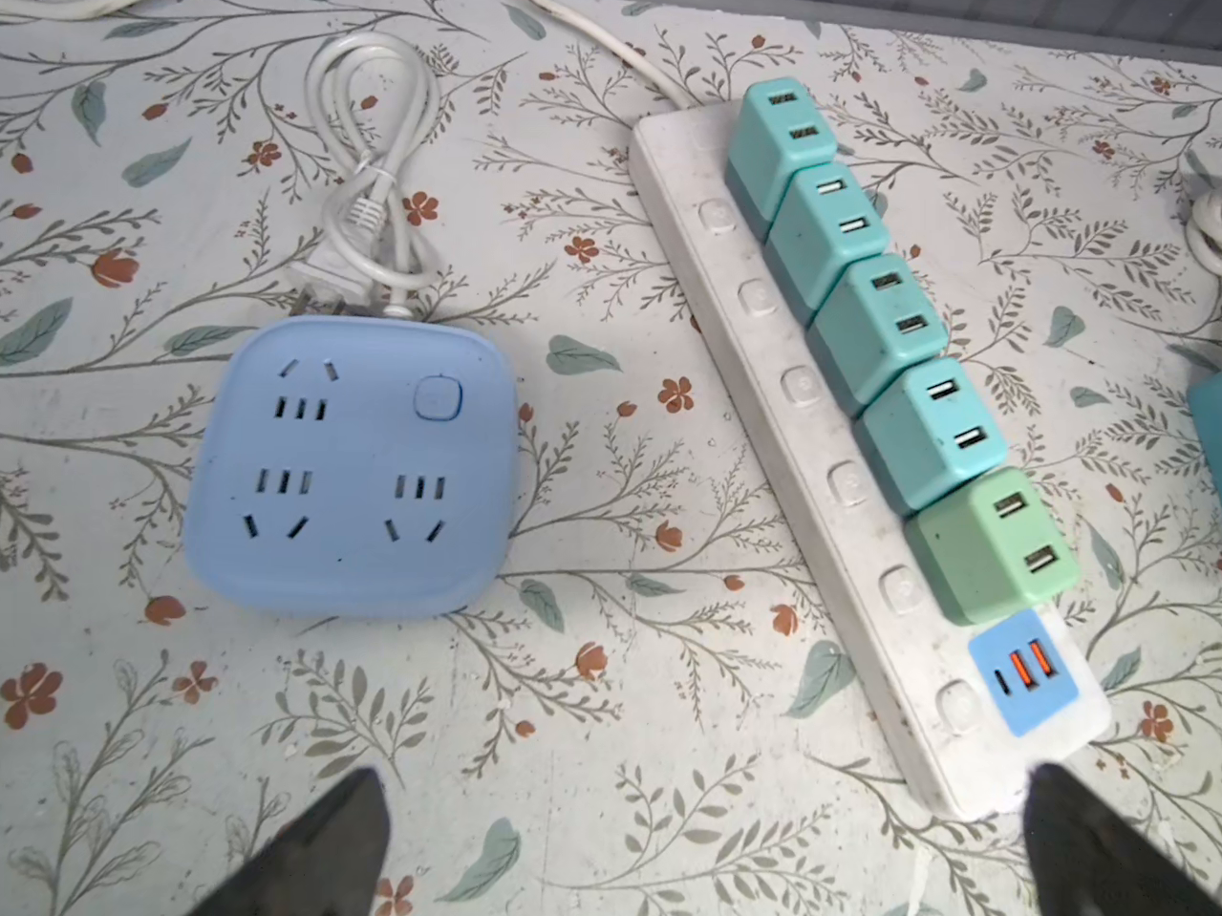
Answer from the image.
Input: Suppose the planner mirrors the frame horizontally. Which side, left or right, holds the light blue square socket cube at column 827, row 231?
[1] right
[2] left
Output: 2
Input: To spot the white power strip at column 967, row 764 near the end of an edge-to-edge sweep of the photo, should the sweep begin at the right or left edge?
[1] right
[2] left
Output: 2
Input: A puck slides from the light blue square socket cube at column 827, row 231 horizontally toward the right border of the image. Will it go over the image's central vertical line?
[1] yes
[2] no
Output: 2
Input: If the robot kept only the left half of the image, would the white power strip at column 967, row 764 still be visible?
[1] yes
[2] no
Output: 2
